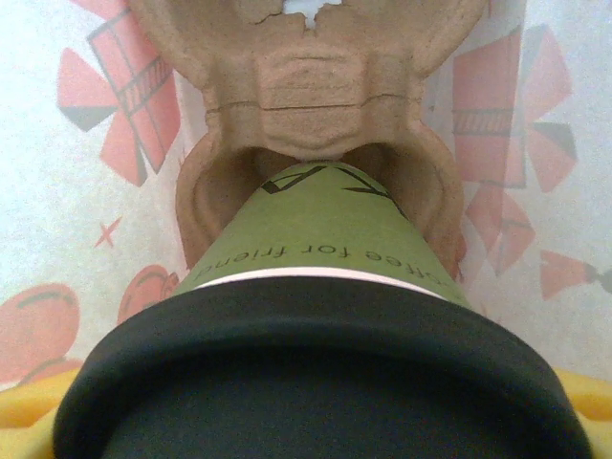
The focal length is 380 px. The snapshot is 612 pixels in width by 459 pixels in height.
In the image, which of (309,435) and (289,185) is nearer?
(309,435)

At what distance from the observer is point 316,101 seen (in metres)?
0.13

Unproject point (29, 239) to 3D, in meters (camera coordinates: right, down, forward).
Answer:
(-0.066, 0.002, 0.090)

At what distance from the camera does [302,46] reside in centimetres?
12.6

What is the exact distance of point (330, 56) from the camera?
0.409 feet

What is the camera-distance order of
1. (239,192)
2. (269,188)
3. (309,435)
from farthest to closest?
(239,192)
(269,188)
(309,435)

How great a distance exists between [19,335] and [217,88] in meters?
0.09

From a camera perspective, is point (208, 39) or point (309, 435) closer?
point (309, 435)

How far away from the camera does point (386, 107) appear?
13.3cm

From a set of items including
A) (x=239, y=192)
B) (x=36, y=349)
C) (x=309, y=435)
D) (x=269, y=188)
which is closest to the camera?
(x=309, y=435)

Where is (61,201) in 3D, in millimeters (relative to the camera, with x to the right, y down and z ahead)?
(-64, -8, 100)

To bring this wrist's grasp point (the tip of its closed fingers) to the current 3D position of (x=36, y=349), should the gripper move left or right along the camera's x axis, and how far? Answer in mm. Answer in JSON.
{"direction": "left", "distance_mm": 66}

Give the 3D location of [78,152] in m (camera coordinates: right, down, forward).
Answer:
(-0.063, -0.022, 0.106)

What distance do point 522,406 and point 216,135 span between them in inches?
4.66

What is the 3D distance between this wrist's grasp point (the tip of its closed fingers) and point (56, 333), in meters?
0.07

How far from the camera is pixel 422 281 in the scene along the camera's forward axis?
66 millimetres

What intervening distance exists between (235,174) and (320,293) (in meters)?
0.11

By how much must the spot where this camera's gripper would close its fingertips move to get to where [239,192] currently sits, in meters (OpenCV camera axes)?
(-0.028, -0.051, 0.069)

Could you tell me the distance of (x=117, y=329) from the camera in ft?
0.20

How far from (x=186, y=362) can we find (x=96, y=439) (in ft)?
0.09

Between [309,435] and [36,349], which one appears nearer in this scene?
[309,435]

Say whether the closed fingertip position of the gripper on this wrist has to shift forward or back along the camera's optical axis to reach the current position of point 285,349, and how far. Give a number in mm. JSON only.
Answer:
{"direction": "back", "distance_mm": 42}

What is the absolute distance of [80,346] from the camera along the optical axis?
0.336 feet

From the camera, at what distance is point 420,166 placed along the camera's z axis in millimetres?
145

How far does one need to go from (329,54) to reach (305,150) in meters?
0.03

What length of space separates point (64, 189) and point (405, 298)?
0.09 meters

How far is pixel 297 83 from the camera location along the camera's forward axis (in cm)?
12.9
